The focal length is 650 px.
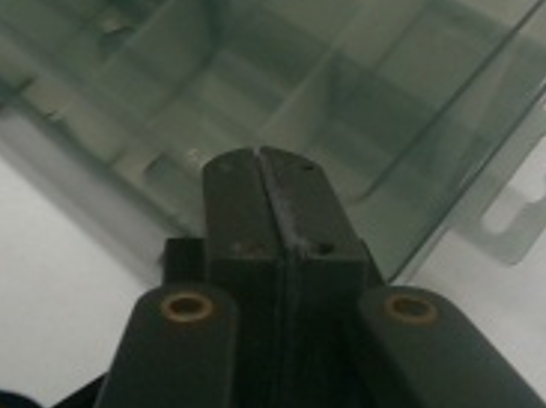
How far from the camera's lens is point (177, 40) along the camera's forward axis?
0.659ft

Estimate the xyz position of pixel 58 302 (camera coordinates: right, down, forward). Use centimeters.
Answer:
(-6.8, 3.1, 19.9)

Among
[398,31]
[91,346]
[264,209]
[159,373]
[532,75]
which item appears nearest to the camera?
[159,373]

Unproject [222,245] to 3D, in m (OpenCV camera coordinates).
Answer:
(-0.007, 0.005, 0.084)

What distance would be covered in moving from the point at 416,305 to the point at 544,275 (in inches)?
5.18

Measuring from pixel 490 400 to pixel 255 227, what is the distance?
38 millimetres

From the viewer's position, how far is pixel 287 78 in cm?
21.1

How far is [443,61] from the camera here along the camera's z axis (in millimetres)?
220

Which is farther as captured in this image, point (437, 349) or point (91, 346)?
point (91, 346)

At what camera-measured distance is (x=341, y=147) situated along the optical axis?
0.690 ft

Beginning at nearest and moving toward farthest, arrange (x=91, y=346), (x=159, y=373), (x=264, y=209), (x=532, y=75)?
(x=159, y=373)
(x=264, y=209)
(x=532, y=75)
(x=91, y=346)

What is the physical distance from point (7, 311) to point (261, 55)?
0.378ft

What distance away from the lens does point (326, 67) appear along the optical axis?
177 mm

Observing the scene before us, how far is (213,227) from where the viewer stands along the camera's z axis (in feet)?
0.291

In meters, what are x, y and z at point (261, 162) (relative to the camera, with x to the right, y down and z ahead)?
(-0.003, -0.008, 0.126)

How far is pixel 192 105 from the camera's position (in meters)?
0.220

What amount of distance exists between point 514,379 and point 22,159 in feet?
0.624

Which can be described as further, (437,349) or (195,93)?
(195,93)

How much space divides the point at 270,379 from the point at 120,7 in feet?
0.621

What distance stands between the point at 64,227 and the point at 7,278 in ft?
0.079

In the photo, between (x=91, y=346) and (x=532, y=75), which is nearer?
(x=532, y=75)

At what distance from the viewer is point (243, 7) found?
0.624 feet

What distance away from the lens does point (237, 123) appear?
217 millimetres
